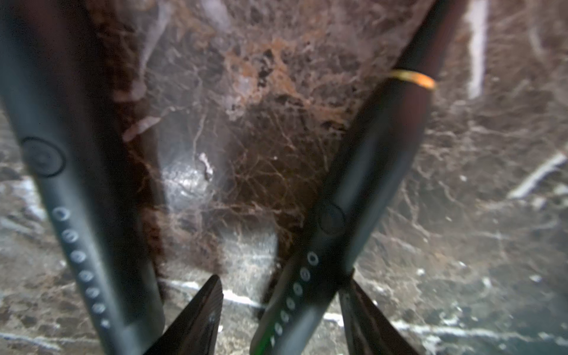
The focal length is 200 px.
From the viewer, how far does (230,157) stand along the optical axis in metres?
0.081

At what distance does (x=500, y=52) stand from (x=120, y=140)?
0.139 metres

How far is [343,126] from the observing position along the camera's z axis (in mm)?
79

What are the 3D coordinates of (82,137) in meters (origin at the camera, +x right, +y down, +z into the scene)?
(-0.056, -0.009, 0.057)

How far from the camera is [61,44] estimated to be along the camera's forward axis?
50 mm

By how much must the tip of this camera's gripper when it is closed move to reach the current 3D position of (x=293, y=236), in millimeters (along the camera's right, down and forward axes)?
(7, -21, 1)

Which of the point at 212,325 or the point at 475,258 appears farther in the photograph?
the point at 475,258

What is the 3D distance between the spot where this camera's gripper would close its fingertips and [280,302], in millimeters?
8

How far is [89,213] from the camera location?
0.204ft

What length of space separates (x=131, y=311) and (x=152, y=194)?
4.4 centimetres

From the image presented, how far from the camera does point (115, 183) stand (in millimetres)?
66

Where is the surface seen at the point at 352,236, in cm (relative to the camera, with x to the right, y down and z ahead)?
(2.6, 2.1, 7.1)

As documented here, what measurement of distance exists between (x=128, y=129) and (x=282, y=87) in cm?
6.0

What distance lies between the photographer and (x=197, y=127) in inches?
3.01

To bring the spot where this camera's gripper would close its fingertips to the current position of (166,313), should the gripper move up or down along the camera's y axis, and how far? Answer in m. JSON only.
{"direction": "down", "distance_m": 0.022}

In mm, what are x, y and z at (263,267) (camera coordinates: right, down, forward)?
(-8, 46, 102)

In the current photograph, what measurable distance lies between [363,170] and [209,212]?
6.6 centimetres

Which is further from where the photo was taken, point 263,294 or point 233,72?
point 263,294

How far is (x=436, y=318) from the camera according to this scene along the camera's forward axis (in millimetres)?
122

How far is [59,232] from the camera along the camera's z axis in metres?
0.062

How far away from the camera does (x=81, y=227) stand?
62 mm

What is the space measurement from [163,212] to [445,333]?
182 millimetres

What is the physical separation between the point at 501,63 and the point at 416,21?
0.038m

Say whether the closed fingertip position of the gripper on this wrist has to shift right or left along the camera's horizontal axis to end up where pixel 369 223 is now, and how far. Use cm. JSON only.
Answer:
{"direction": "right", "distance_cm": 3.1}
